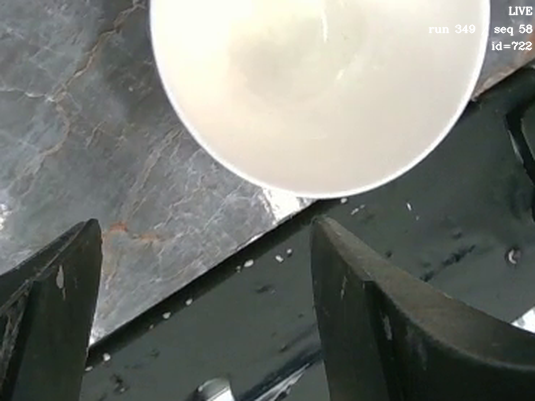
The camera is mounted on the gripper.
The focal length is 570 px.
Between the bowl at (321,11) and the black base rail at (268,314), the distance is 139 millimetres.
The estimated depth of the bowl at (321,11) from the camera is 235 millimetres.
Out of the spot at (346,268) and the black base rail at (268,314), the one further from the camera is the black base rail at (268,314).
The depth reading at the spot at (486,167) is 289 millimetres.
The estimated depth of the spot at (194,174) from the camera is 247 millimetres.
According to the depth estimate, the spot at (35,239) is 231 millimetres from the camera.
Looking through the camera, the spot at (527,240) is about 305 millimetres away.
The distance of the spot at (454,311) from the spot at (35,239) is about 188 millimetres.
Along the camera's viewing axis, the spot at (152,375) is 260 millimetres out.
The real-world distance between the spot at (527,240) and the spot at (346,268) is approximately 223 millimetres.
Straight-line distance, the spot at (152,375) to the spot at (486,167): 189 millimetres.
